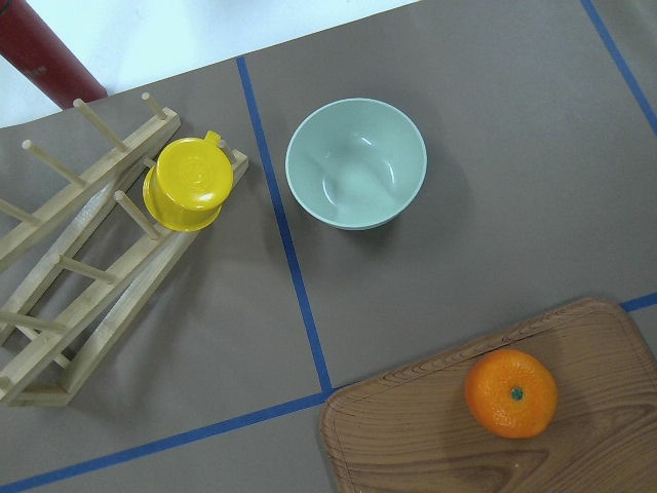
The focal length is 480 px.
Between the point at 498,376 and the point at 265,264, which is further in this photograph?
the point at 265,264

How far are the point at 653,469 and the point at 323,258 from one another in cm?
33.4

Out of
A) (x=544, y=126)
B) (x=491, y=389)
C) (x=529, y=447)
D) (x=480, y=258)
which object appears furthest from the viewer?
(x=544, y=126)

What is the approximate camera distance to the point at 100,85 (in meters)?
0.668

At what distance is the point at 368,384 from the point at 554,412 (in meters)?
0.160

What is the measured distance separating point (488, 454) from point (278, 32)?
22.76 inches

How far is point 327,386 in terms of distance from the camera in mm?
446

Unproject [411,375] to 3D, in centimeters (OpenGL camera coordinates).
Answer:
(7.3, -11.3, -42.7)

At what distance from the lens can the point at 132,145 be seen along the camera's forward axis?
1.639 ft

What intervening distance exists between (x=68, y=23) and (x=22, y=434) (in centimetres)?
59.3

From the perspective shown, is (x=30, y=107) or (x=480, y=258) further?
(x=30, y=107)

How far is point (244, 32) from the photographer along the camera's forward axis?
674 mm

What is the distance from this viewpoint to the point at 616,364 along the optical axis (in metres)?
0.414

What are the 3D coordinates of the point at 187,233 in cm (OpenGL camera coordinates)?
(-14.4, 1.6, -48.7)

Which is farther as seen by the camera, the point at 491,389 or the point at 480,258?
the point at 480,258

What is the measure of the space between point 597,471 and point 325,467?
226 mm

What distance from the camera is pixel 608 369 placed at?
41.3cm

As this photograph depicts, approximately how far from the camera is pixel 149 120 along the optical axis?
52.2 cm

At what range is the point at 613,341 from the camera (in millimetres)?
420

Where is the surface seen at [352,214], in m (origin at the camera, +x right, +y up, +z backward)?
(0.024, 0.036, -0.485)

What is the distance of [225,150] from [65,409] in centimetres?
29.8

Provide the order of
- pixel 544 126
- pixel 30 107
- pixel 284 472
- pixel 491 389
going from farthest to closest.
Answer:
pixel 30 107
pixel 544 126
pixel 284 472
pixel 491 389

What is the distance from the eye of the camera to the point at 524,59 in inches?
20.91
